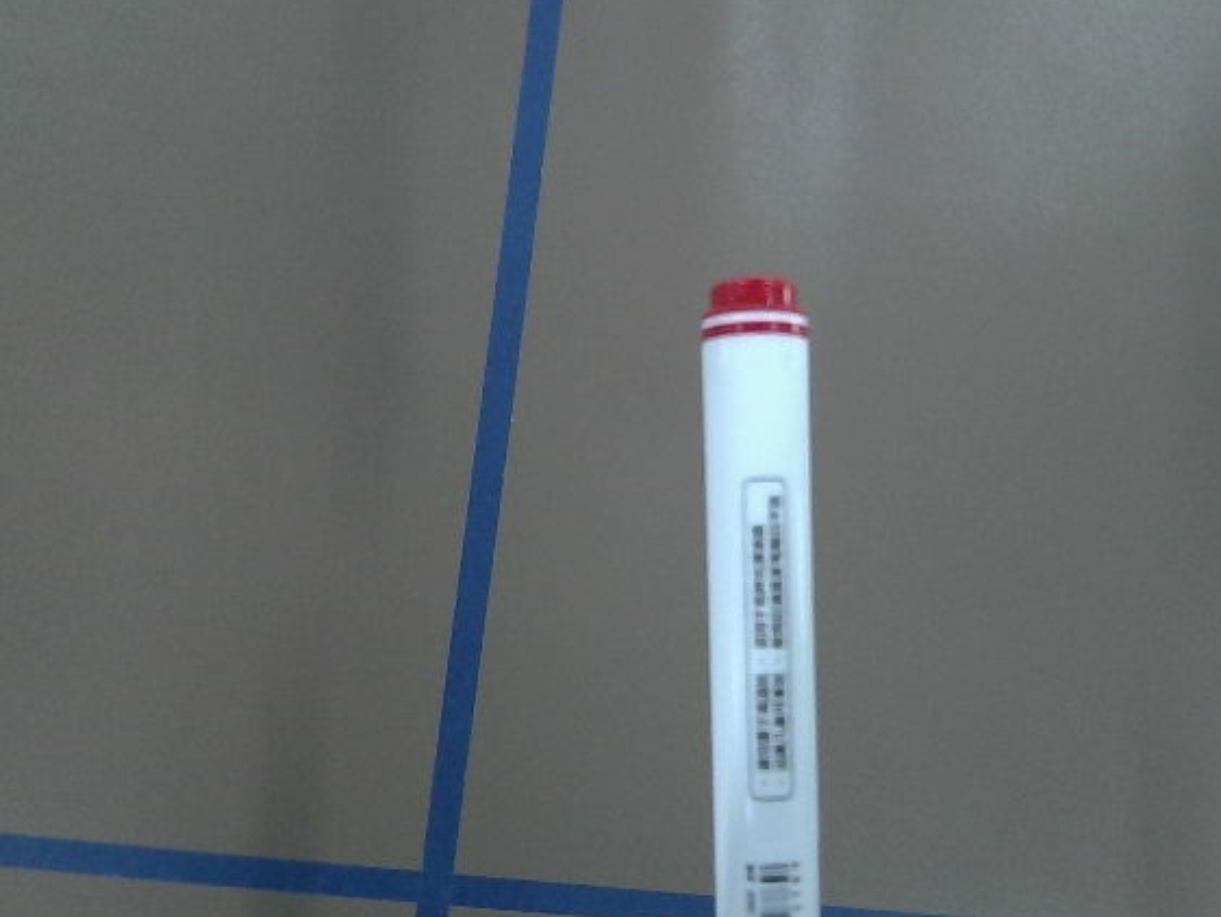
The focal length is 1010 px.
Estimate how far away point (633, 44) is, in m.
0.327
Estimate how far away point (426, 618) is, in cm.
31.8
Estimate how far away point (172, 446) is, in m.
0.311
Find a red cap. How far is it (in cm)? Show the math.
Position in the image: (746, 305)
Edge pixels: (710, 307), (797, 305)
Span in pixels = sqrt((797 - 710)**2 + (307 - 305)**2) = 87 px
Real span ~ 1.2 cm
Distance from the camera = focal length * real span / span in pixels = 1010 * 1.2 / 87 = 13.9 cm
